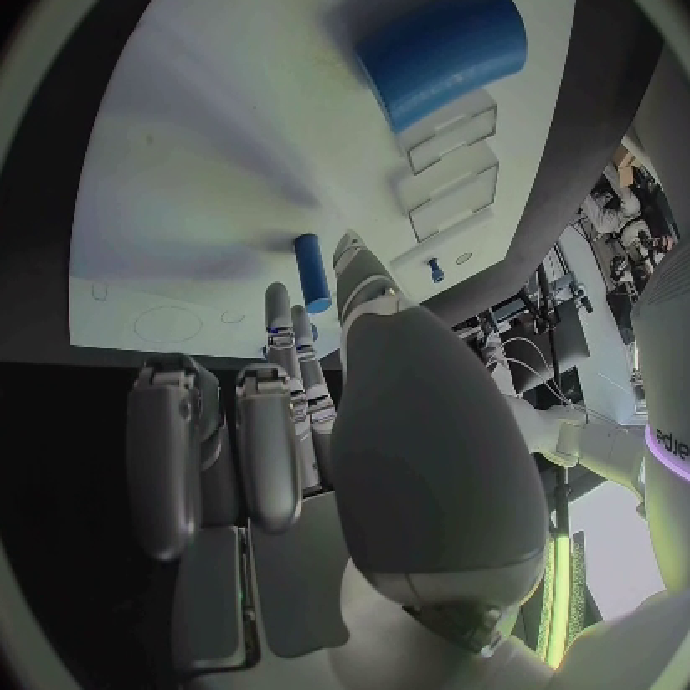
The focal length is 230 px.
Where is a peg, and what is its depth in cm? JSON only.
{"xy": [314, 272], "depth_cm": 12.9}
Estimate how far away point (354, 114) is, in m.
0.082
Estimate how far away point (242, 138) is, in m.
0.072
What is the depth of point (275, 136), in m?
0.078
